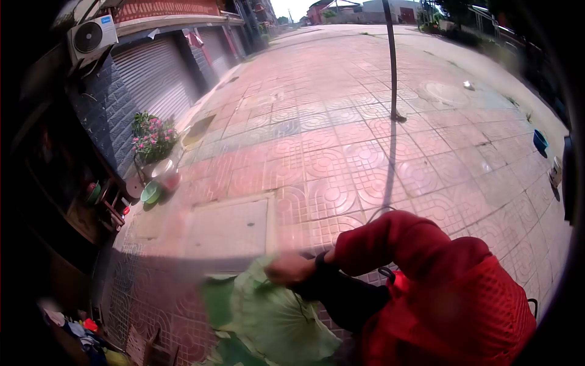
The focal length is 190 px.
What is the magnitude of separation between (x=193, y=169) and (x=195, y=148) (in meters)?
0.50

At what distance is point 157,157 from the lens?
2.08 meters

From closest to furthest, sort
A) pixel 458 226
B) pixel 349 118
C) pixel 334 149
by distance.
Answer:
pixel 458 226, pixel 334 149, pixel 349 118

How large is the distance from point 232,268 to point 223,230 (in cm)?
32.6

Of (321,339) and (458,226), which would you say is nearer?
(321,339)

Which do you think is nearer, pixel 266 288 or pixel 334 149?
pixel 266 288

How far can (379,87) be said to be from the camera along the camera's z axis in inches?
100.60

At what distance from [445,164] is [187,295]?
85.41 inches

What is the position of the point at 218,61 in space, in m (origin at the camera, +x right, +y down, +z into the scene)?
(-2.728, -4.302, 5.408)

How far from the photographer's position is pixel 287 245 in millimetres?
1027

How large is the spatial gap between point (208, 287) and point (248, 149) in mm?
1342

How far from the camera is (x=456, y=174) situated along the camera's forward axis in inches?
43.26

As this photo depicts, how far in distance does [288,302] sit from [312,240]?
15.28 inches

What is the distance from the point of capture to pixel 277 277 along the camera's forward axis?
1.346 ft

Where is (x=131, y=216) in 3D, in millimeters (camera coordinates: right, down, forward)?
(-2069, 474, 1688)

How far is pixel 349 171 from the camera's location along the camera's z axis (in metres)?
1.33

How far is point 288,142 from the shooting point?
1.75 metres

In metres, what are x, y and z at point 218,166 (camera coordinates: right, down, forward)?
(-0.755, -0.134, 1.787)

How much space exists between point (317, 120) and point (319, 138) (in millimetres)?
378

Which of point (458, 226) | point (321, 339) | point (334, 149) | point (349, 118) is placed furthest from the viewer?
point (349, 118)

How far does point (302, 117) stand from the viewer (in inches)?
81.75

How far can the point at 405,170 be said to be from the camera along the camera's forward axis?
4.040 feet
